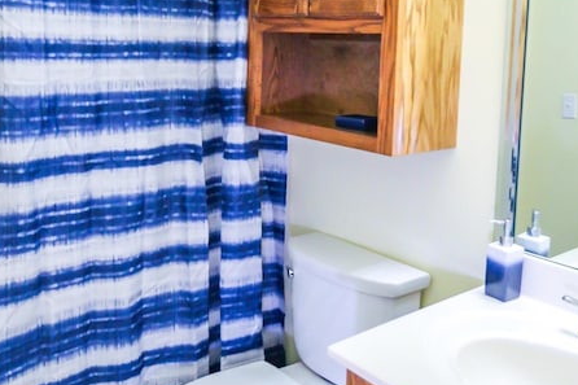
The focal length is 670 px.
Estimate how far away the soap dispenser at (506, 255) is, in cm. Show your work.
Edge pixels: (508, 218), (500, 301)
Actual span: about 18.9 cm
Span in the image = sqrt((508 - 500)^2 + (301 - 218)^2) = 83 px
Depth = focal length * actual span / span in the image = 670 * 18.9 / 83 = 152.6 cm
